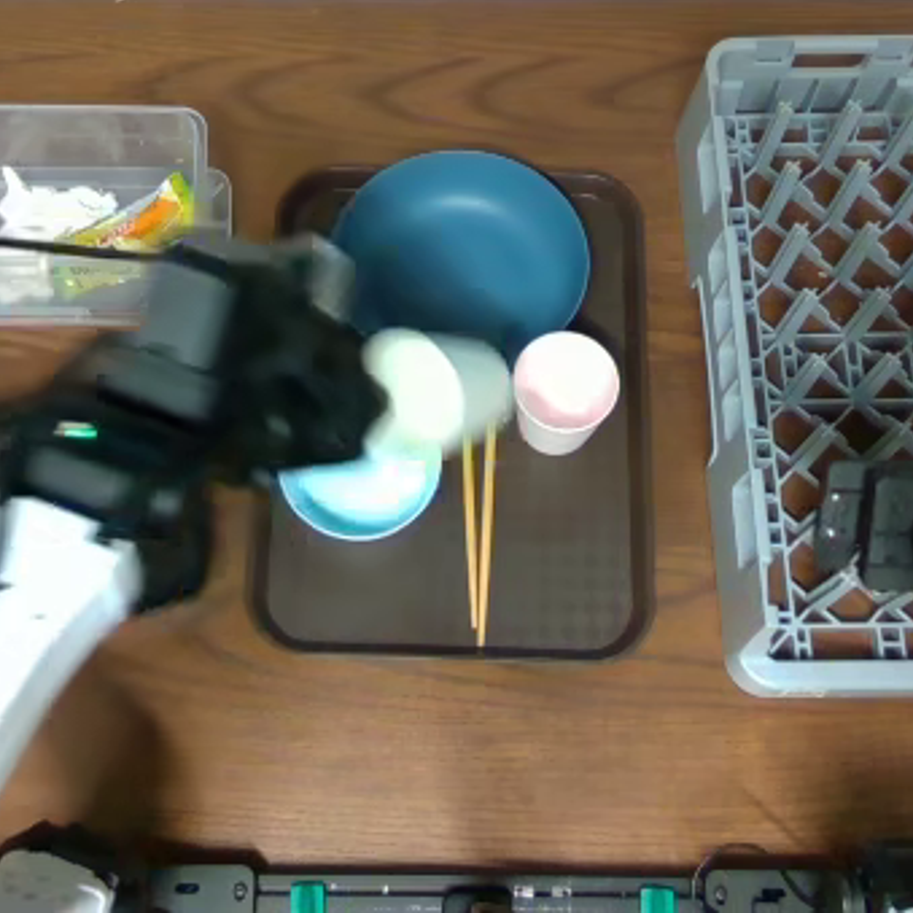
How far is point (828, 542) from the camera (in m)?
0.671
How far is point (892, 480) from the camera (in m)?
0.630
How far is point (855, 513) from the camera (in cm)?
65.8
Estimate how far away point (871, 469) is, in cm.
64.6
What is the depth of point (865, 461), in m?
0.649
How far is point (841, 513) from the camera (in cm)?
65.9
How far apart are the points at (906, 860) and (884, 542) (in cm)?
19.7
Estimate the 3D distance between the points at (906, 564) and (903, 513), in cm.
2.9
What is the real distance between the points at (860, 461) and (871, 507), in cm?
2.7
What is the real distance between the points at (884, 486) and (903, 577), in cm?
5.3
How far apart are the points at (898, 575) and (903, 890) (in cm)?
17.9
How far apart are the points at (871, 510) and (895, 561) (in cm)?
3.2
